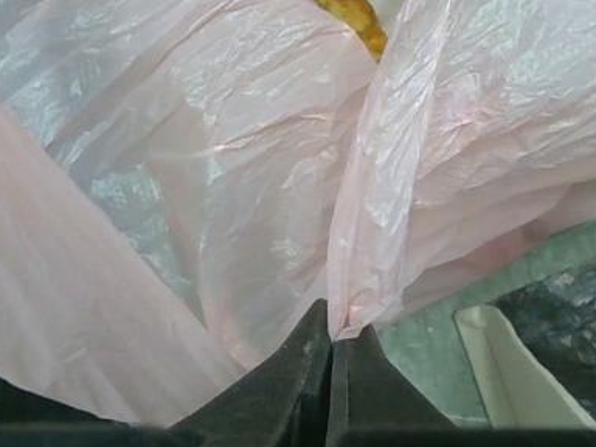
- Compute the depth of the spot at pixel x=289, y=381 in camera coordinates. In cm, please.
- approximately 9.7 cm
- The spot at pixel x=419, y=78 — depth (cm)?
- approximately 13.1 cm
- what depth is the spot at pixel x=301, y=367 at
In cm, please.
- approximately 10.3 cm
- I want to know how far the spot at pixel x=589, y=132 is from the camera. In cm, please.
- approximately 13.9 cm
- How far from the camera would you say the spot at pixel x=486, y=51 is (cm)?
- approximately 13.6 cm
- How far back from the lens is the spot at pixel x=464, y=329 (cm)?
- approximately 34.5 cm
